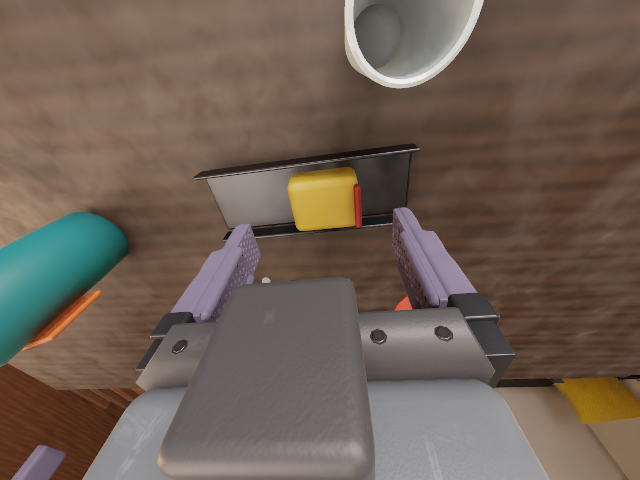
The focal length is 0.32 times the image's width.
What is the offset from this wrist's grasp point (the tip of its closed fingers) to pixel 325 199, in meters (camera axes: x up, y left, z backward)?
(0.027, -0.003, -0.019)

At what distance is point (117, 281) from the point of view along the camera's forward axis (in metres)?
0.306

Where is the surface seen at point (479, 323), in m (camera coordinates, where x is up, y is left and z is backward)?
(-0.027, -0.052, -0.075)

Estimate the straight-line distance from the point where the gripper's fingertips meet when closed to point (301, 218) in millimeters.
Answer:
37

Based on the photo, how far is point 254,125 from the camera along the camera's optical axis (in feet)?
0.618

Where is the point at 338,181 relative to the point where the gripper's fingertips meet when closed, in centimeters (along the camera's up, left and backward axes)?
(3.9, -1.2, -1.1)

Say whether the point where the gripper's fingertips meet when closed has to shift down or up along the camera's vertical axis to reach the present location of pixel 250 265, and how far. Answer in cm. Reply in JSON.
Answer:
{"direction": "down", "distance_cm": 2.1}

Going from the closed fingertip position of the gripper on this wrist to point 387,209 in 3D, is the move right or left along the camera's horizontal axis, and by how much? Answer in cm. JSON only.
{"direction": "right", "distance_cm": 6.2}

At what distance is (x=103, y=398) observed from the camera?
5.658 feet

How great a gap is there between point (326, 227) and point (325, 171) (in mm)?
46

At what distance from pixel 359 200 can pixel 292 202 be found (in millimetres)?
53

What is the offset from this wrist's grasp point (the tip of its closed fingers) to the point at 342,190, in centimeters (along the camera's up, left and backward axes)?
(3.3, -1.6, -1.4)

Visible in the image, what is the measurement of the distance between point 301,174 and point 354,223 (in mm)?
59

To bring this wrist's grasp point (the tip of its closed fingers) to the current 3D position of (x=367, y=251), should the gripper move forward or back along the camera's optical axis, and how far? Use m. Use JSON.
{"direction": "forward", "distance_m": 0.103}

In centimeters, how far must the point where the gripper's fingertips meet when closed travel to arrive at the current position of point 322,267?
12.6

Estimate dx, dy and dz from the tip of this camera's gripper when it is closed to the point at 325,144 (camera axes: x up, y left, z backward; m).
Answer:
(0.078, -0.003, -0.037)

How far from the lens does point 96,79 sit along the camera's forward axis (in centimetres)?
17.4

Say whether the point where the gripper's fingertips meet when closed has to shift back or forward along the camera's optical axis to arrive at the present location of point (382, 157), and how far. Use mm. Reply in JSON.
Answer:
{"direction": "forward", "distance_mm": 28}

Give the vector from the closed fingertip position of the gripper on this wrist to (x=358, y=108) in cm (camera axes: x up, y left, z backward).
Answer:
(9.9, -2.9, -2.1)

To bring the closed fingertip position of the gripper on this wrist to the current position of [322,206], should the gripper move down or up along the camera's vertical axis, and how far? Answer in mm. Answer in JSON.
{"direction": "up", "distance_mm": 22}
